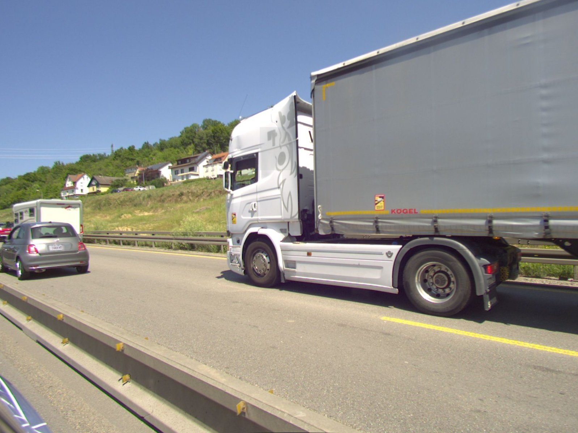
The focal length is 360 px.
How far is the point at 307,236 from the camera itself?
6.75 meters

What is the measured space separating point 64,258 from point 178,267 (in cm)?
359

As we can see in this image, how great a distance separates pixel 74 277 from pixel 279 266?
632 centimetres

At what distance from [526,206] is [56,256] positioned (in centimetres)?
940

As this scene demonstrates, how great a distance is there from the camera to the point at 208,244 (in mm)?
15466

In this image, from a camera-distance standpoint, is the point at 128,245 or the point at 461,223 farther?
the point at 128,245

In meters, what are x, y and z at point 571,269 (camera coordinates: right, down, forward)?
(3.37, 0.62, 4.24)

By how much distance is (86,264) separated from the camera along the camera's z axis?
8.96 meters

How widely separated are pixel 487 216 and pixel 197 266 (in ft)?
29.8

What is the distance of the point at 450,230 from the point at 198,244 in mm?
12693

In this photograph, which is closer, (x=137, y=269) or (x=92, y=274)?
(x=92, y=274)

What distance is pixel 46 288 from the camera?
8.31 metres

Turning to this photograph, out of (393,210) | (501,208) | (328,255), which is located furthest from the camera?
(328,255)

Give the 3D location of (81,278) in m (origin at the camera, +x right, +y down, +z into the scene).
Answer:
(-5.51, 1.61, 9.69)

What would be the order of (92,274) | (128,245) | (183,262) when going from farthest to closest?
(128,245)
(183,262)
(92,274)

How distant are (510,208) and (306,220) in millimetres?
3408

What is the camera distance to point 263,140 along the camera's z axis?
7768mm

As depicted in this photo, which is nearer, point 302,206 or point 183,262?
point 302,206

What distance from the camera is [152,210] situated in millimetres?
76065

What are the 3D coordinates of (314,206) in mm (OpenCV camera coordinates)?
(477, -178, 6675)

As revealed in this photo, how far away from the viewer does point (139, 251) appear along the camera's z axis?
1835cm

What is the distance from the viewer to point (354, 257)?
6121mm

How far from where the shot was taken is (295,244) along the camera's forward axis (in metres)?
7.01
